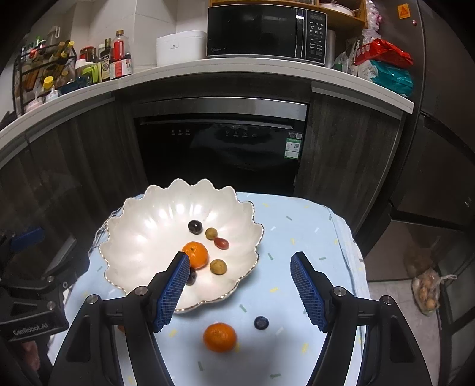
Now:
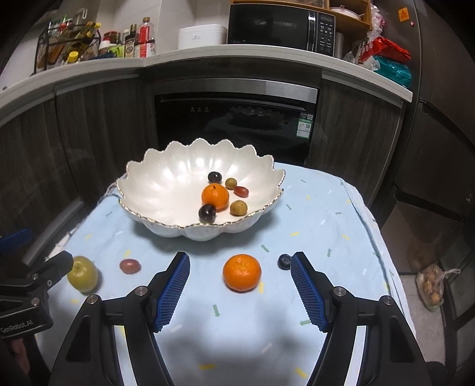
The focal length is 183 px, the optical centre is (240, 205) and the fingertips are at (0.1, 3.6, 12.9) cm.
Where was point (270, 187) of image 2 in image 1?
[250, 241]
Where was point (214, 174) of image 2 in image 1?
[193, 223]
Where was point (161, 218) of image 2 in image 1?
[146, 279]
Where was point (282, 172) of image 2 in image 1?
[261, 228]
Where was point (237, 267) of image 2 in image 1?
[214, 338]
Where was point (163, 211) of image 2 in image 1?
[147, 267]
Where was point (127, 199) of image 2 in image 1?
[111, 264]
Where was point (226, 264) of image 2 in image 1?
[205, 331]
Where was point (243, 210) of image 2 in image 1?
[222, 271]
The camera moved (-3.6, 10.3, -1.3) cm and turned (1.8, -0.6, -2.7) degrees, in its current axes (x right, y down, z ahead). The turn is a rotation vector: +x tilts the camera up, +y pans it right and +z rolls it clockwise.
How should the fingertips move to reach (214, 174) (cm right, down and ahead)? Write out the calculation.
Match in image 1: (193, 223)
Lens distortion: small
With the camera's turn undone = (193, 223) rotated by (-1.8, 0.6, 2.7) degrees = (194, 227)
Shift in y = 227 − 174 = 53 px
Pixels from centre = 227 − 205 = 22 px
Depth = (focal length × move down − pixels from centre × move ahead) / shift = (183 × 10.3 − 22 × (-1.3)) / 53 = (1884.9 − (-28.6)) / 53 = 1913.5 / 53 = 36.1 cm
Right of the camera = (x − centre x) × depth / focal length = (214 − 240) × 36.1 / 183 = -5.1 cm
Down from the camera = (y − centre y) × depth / focal length = (174 − 205) × 36.1 / 183 = -6.1 cm
Offset = (right, down, depth) − fingertips = (-5.1, -6.1, 36.1) − (0.1, 3.6, 12.9) = (-5.2, -9.7, 23.2) cm
Would closing now pinch that exact spot? no
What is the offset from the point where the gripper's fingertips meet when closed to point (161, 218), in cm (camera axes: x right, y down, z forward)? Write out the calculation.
Match in image 1: (146, 279)
Lens distortion: too large to triangulate
Estimated depth ≈ 27.3 cm
Right of the camera ≈ -12.5 cm
Down from the camera ≈ 2.1 cm
Offset = (right, down, depth) − fingertips = (-12.5, 2.1, 27.3) − (0.1, 3.6, 12.9) = (-12.6, -1.5, 14.4) cm
Would closing now pinch that exact spot? no
